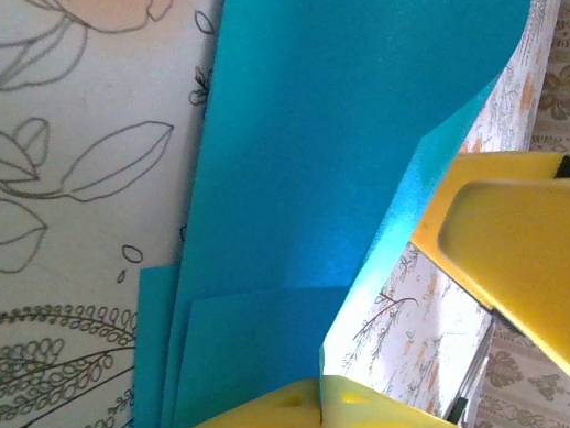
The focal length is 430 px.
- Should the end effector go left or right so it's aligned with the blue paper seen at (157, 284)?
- Left.
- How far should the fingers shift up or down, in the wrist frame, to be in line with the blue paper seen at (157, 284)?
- Up: 0.032 m.
